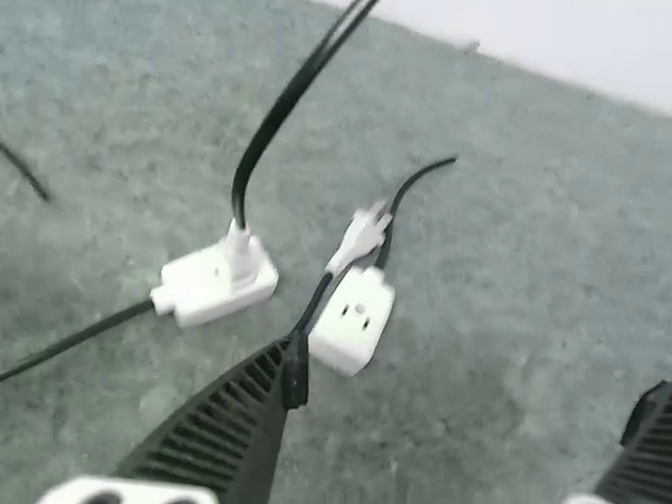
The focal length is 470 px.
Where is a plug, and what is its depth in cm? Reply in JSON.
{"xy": [343, 338], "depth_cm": 22.5}
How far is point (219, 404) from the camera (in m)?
0.094
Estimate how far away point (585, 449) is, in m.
0.256
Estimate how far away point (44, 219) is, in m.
0.234
